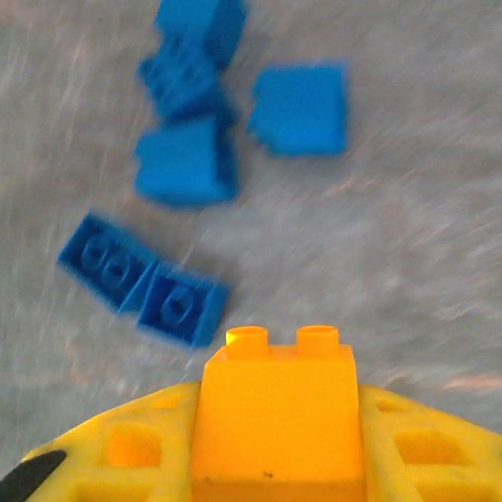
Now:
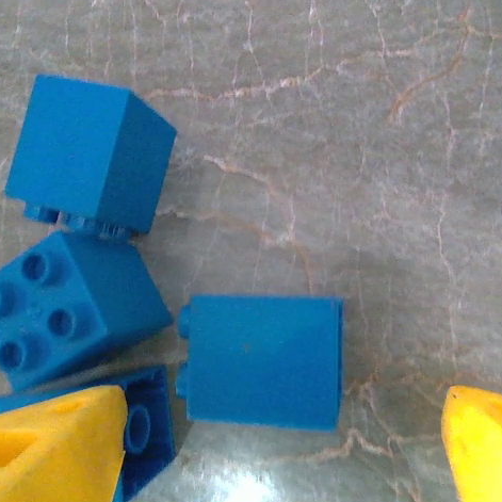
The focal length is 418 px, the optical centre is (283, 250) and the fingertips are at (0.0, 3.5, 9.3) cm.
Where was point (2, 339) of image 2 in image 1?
[155, 85]
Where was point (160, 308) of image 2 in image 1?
[234, 105]
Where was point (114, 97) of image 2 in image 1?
out of view
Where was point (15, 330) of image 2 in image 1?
[162, 81]
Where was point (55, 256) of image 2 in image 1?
[185, 44]
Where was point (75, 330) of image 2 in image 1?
[195, 76]
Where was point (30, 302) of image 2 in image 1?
[170, 68]
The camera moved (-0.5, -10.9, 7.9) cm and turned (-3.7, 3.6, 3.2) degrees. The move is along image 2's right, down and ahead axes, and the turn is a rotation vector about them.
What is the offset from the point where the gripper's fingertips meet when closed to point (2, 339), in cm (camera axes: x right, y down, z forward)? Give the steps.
In image 1: (155, 85)
Lens distortion: small
Corrected for the turn = (155, 85) rotated by (3.7, -3.6, -3.2) degrees = (111, 57)
Parallax in y = 57 − 339 = -282 px
Pixels from centre = 57 − 250 = -193 px
Depth = (focal length × move down − pixels from centre × move ahead) / parallax = (418 × (-10.9) − (-193) × 7.9) / (-282) = (-4556.2 − (-1524.7)) / (-282) = -3031.5 / (-282) = 10.8 cm
Right of the camera = (x − centre x) × depth / focal length = (2 − 283) × 10.8 / 418 = -7.3 cm
Down from the camera = (y − centre y) × depth / focal length = (339 − 250) × 10.8 / 418 = 2.3 cm
From the fingertips = (right, down, depth) − fingertips = (-7.3, 2.3, 10.8) − (0.0, 3.5, 9.3) = (-7.3, -1.2, 1.5) cm
Between the fingers? no
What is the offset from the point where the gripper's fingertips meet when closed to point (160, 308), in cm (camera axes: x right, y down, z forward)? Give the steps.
In image 1: (234, 105)
Lens distortion: small
Corrected for the turn = (234, 105) rotated by (3.7, -3.6, -3.2) degrees = (196, 76)
Parallax in y = 76 − 308 = -232 px
Pixels from centre = 76 − 250 = -174 px
Depth = (focal length × move down − pixels from centre × move ahead) / parallax = (418 × (-10.9) − (-174) × 7.9) / (-232) = (-4556.2 − (-1374.6)) / (-232) = -3181.6 / (-232) = 13.7 cm
Right of the camera = (x − centre x) × depth / focal length = (160 − 283) × 13.7 / 418 = -4.0 cm
Down from the camera = (y − centre y) × depth / focal length = (308 − 250) × 13.7 / 418 = 1.9 cm
From the fingertips = (right, down, depth) − fingertips = (-4.0, 1.9, 13.7) − (0.0, 3.5, 9.3) = (-4.0, -1.6, 4.4) cm
Between the fingers? no
